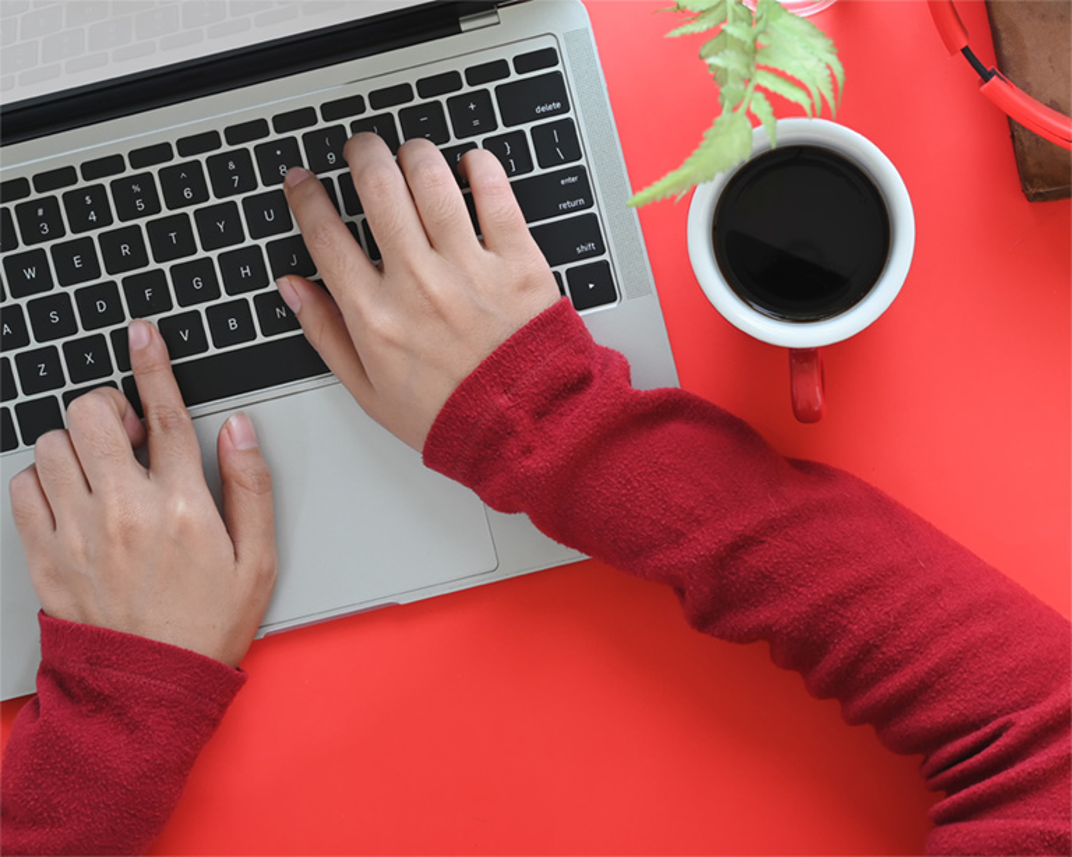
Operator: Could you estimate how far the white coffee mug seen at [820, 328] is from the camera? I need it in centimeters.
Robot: about 41.6 centimeters
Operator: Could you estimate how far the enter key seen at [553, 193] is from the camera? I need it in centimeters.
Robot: about 45.7 centimeters
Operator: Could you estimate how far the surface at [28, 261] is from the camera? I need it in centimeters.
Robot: about 46.7 centimeters
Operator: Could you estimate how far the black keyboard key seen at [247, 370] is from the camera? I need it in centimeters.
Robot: about 46.5 centimeters
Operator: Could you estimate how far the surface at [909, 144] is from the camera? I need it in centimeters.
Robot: about 48.2 centimeters
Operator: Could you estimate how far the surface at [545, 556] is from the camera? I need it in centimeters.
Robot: about 47.2 centimeters
